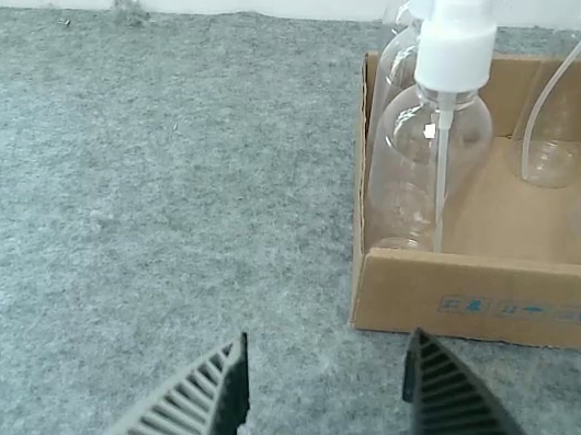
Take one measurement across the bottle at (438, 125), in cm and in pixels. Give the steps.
Real size ≈ 4.1 cm
Opposite edges: (383, 114), (491, 136)
Apparent size = √((491 - 383)² + (136 - 114)²) = 110 px
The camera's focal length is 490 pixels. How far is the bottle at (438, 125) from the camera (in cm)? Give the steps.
Depth = focal length × real size / apparent size = 490 × 4.1 / 110 = 18.3 cm
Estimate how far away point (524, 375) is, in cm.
21.7
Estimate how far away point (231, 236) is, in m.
0.273
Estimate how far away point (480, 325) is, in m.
0.215
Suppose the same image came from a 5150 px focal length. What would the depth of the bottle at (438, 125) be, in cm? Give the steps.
Depth = focal length × real size / apparent size = 5150 × 4.1 / 110 = 192.0 cm
